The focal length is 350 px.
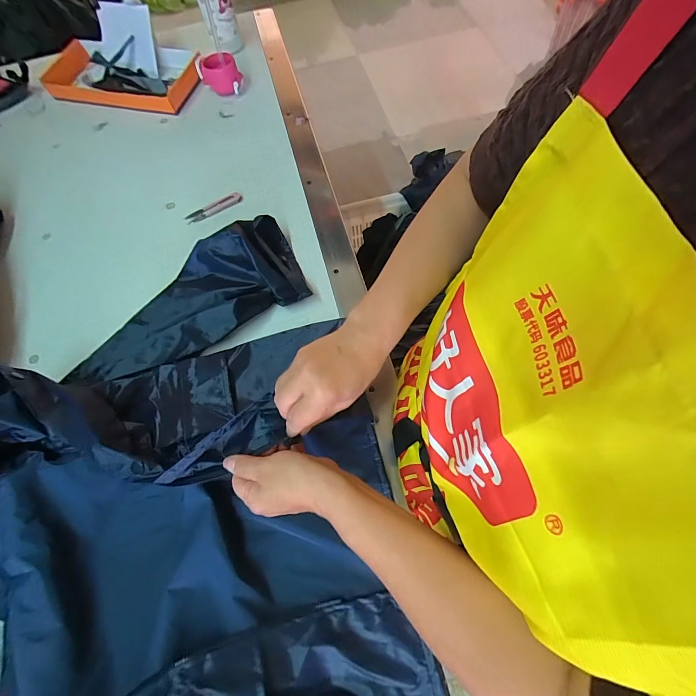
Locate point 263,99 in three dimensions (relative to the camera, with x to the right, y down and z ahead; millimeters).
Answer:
(-178, -523, 736)

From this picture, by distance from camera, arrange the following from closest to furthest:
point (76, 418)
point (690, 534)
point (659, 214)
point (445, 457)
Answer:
point (690, 534), point (659, 214), point (445, 457), point (76, 418)

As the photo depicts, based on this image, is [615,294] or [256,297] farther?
[256,297]

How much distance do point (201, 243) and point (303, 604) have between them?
1.559 ft

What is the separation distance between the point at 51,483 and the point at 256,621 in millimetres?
286

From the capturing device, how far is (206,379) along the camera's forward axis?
444mm

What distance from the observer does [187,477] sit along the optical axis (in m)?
0.360

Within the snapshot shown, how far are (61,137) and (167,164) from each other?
11.73 inches

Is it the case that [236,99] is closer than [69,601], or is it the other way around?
[69,601]

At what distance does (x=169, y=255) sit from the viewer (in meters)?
0.601

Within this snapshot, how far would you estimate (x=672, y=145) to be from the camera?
0.149 m

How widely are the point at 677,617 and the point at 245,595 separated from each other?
366mm

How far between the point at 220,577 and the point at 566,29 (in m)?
2.740

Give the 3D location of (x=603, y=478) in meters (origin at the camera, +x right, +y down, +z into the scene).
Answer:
(0.109, 0.056, 0.149)

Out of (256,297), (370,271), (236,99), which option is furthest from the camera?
(370,271)

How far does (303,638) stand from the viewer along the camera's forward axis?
35.3cm

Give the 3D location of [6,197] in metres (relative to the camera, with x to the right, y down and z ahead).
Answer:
(-0.644, -0.285, 0.658)

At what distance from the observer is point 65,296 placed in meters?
0.580

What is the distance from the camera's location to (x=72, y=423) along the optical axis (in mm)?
384

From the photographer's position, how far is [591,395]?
150 millimetres

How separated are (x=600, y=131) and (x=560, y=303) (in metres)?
0.087

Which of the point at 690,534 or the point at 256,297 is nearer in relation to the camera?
the point at 690,534

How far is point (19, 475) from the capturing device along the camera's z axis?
39.9 cm
